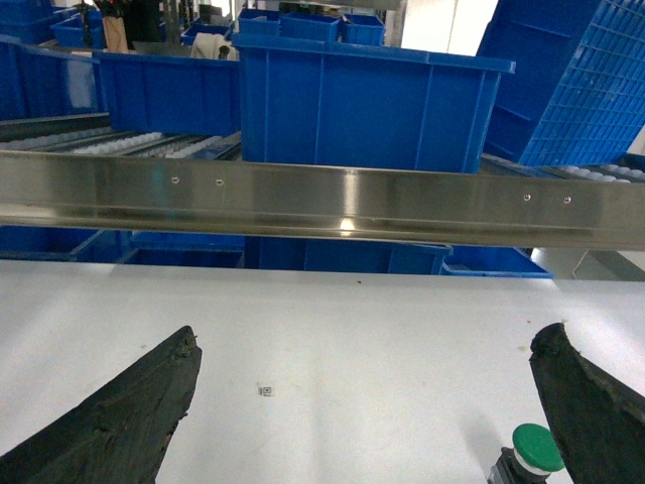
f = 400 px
[request] Along the viewing direction, how far away is pixel (230, 384) (inches)? Leave out the unit.
[reply] 16.8
[request] Of pixel (280, 335) and the green button at (536, 448), which is a longer way from the camera?
[reply] pixel (280, 335)
[request] Please compare pixel (430, 314) and pixel (402, 469) and say which is nearer to the camera.
[reply] pixel (402, 469)
[request] So how much further back is pixel (160, 147) than pixel (591, 311), then (inches)? Leave out the unit.
[reply] 11.4
[request] Tell me the distance from the camera to pixel (489, 454). [inches] Leave out the unit.
[reply] 14.8
[request] Can you measure pixel (402, 469) to the green button at (536, 448) (inches)? Leave out the unit.
[reply] 4.6
